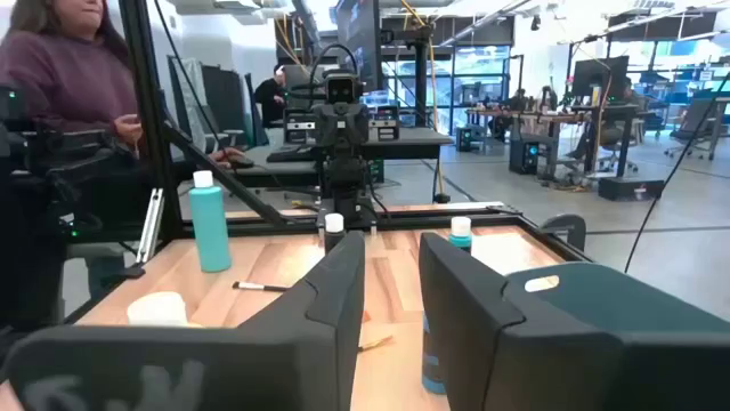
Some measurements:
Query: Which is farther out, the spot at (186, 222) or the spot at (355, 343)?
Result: the spot at (186, 222)
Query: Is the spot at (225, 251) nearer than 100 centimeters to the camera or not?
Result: yep
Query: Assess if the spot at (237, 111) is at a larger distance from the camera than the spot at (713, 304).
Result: yep
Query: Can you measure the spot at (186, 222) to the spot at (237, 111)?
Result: 387 centimeters
